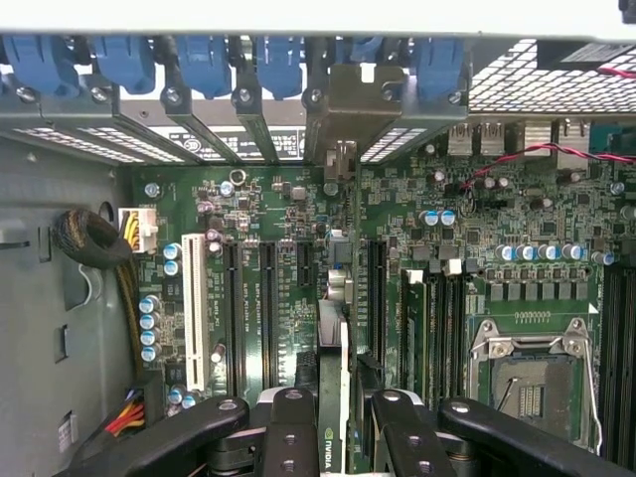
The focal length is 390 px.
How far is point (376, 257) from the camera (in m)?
0.224
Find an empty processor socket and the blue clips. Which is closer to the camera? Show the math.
Empty processor socket: pixel (532, 383), depth ≈ 23.4 cm
Blue clips: pixel (203, 65), depth ≈ 9.7 cm
Comparison: 9.7 < 23.4
Closer to the camera: blue clips
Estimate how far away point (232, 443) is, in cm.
9.1
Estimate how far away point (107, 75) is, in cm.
9.9
